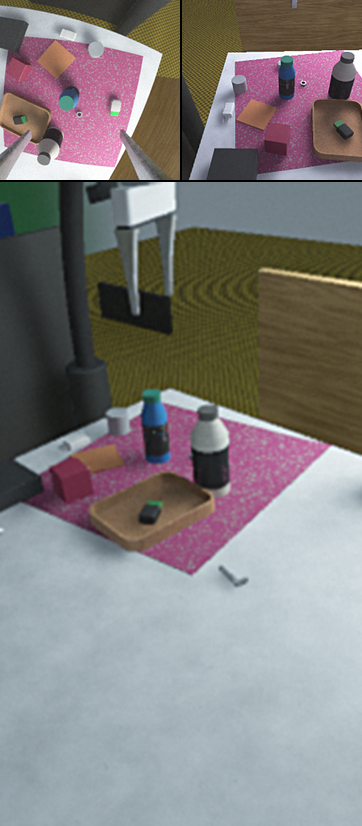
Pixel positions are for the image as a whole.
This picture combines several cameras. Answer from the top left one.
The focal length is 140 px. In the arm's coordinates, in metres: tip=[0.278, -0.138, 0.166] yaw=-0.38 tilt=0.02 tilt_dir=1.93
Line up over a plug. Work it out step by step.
Plug: at (115, 107)
Going straight down, the gripper lands at: (81, 94)
Offset right in the picture ≈ 0.092 m
Offset up in the picture ≈ -0.032 m
Picture right, in the arm's axes = (cos(yaw), sin(yaw)) = (cos(-0.38), sin(-0.38)) = (0.929, -0.371)
Picture up, in the arm's axes = (-sin(yaw), cos(yaw)) = (0.371, 0.929)
Move = offset right × picture right + offset up × picture up = 0.092 × (0.929, -0.371) + (-0.032) × (0.371, 0.929) = (0.074, -0.064) m
New position = tip + move = (0.278, -0.138) + (0.074, -0.064) = (0.352, -0.202) m
Distance to move = √(0.074² + (-0.064)²) = 0.098 m
Lined up before moving (within 0.02 m)? 0.098 ≥ 0.02, so no
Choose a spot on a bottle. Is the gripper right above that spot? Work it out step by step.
Bottle: at (68, 100)
Going straight down, the gripper lands at: (81, 94)
Offset right in the picture ≈ -0.021 m
Offset up in the picture ≈ 0.010 m (measured in the arm's xy plane; from this camera angle, the point appears below the landing spot)
Picture right, in the arm's axes = (cos(yaw), sin(yaw)) = (cos(-0.38), sin(-0.38)) = (0.929, -0.371)
Picture up, in the arm's axes = (-sin(yaw), cos(yaw)) = (0.371, 0.929)
Move = offset right × picture right + offset up × picture up = -0.021 × (0.929, -0.371) + 0.010 × (0.371, 0.929) = (-0.016, 0.017) m
New position = tip + move = (0.278, -0.138) + (-0.016, 0.017) = (0.262, -0.121) m
Distance to move = √((-0.016)² + 0.017²) = 0.023 m
Lined up (within 0.02 m)? 0.023 ≥ 0.02, so no
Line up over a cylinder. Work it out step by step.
Cylinder: at (95, 49)
Going straight down, the gripper lands at: (81, 94)
Offset right in the picture ≈ 0.037 m
Offset up in the picture ≈ 0.118 m
Picture right, in the arm's axes = (cos(yaw), sin(yaw)) = (cos(-0.38), sin(-0.38)) = (0.929, -0.371)
Picture up, in the arm's axes = (-sin(yaw), cos(yaw)) = (0.371, 0.929)
Move = offset right × picture right + offset up × picture up = 0.037 × (0.929, -0.371) + 0.118 × (0.371, 0.929) = (0.078, 0.096) m
New position = tip + move = (0.278, -0.138) + (0.078, 0.096) = (0.356, -0.042) m
Distance to move = √(0.078² + 0.096²) = 0.124 m
Lined up before moving (within 0.02 m)? 0.124 ≥ 0.02, so no
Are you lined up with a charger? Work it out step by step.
Charger: at (67, 34)
Going straight down, the gripper lands at: (81, 94)
Offset right in the picture ≈ -0.035 m
Offset up in the picture ≈ 0.163 m
Picture right, in the arm's axes = (cos(yaw), sin(yaw)) = (cos(-0.38), sin(-0.38)) = (0.929, -0.371)
Picture up, in the arm's axes = (-sin(yaw), cos(yaw)) = (0.371, 0.929)
Move = offset right × picture right + offset up × picture up = -0.035 × (0.929, -0.371) + 0.163 × (0.371, 0.929) = (0.028, 0.164) m
New position = tip + move = (0.278, -0.138) + (0.028, 0.164) = (0.306, 0.026) m
Distance to move = √(0.028² + 0.164²) = 0.166 m
Lined up (within 0.02 m)? 0.166 ≥ 0.02, so no
